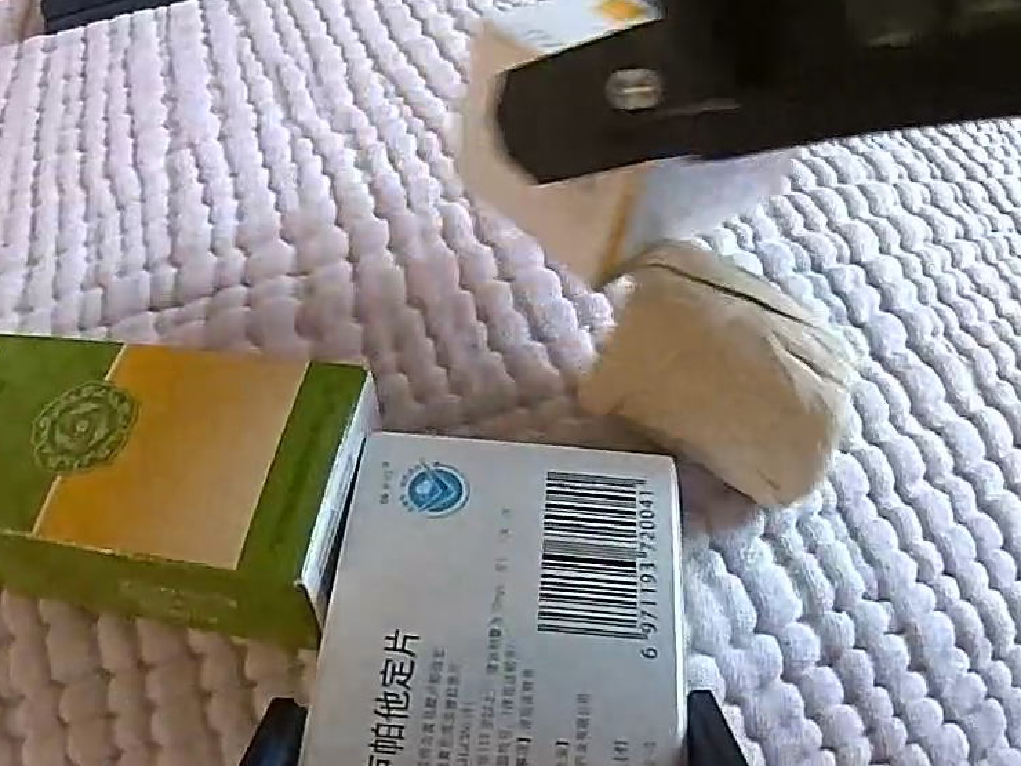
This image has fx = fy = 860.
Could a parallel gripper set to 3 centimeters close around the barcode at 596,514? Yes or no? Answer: yes
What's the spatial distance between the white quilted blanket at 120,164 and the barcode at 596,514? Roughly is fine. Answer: 18 centimeters
